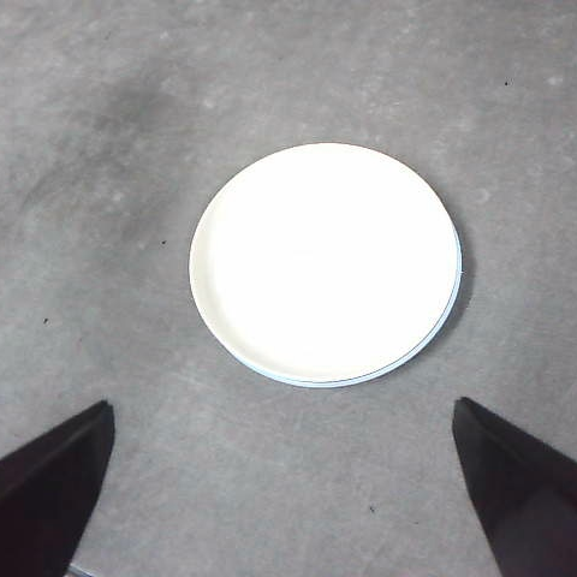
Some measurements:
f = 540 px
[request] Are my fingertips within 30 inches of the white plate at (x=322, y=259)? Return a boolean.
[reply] True
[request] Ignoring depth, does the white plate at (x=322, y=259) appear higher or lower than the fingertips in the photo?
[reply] Higher
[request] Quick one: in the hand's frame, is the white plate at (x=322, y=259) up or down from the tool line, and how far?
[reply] Down: 2.6 inches
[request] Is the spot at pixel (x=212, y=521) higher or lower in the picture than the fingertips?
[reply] Lower
